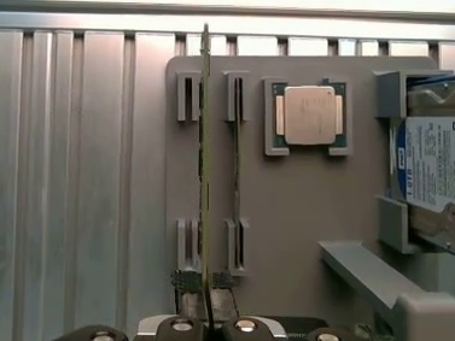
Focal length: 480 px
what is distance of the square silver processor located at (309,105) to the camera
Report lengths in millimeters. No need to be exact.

348 mm

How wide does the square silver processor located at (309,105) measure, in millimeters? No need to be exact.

39 mm

